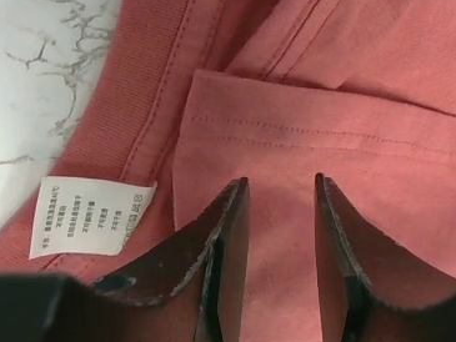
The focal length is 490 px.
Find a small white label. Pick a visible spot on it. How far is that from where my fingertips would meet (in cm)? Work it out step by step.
Where the fingertips would meet: at (278, 190), depth: about 14.9 cm
Small white label: at (84, 215), depth: about 15.1 cm
Ahead = object depth - fingertip depth = 15.1 - 14.9 = 0.2 cm
Right of the fingertips: about -6.0 cm
Down from the fingertips: about 0.8 cm
Straight-line distance = sqrt(ahead^2 + right^2 + down^2) = sqrt(0.2^2 + (-6.0)^2 + 0.8^2) = 6.1 cm
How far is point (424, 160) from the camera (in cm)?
19.3
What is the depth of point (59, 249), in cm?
15.2
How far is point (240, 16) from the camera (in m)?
0.15
